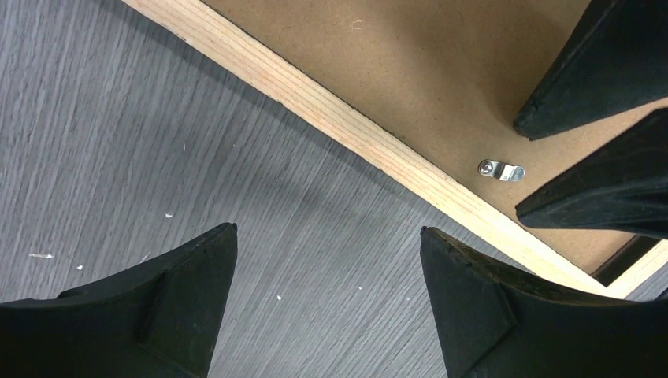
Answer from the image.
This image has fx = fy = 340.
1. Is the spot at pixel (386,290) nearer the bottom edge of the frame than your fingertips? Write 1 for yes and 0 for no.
1
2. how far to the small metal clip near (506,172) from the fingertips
About 88 millimetres
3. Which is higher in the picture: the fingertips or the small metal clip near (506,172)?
The small metal clip near (506,172)
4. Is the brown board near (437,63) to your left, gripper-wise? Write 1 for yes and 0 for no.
0
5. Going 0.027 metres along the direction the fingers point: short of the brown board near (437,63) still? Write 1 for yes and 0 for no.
1
